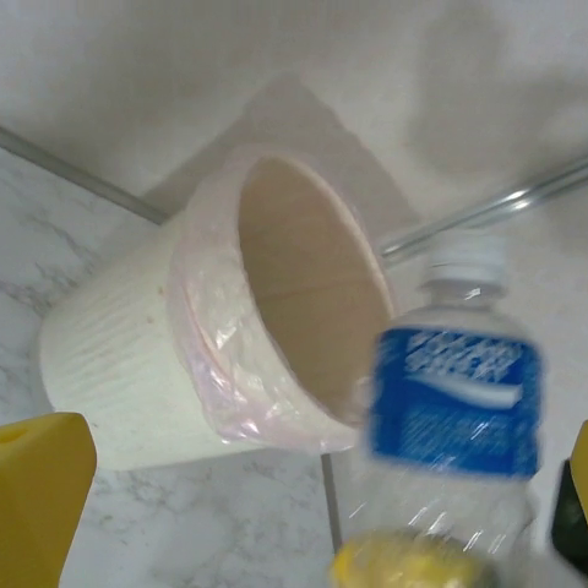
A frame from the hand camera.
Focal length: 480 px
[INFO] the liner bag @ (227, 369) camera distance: 32.4 cm
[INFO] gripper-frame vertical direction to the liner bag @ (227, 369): down
